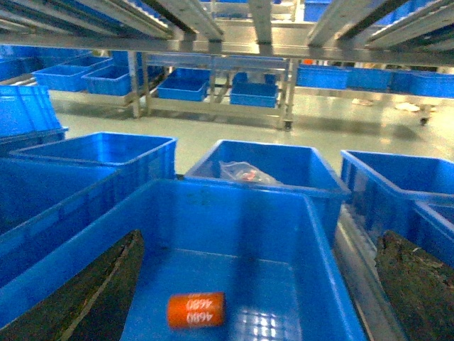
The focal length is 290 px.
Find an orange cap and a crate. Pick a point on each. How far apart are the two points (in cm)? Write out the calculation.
Orange cap: at (202, 309), depth ≈ 41.9 cm
Crate: at (311, 177), depth ≈ 93.6 cm
Gap across the image ≈ 36.1 cm
Depth gap = 93.6 - 41.9 = 51.7 cm
Straight-line distance = sqrt(gap across the image^2 + depth gap^2) = sqrt(36.1^2 + 51.7^2) = 63.1 cm
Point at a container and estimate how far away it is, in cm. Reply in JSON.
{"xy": [145, 158], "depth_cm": 78.7}
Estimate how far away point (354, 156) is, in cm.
87.5
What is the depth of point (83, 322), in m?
0.063
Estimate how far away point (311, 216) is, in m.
0.466
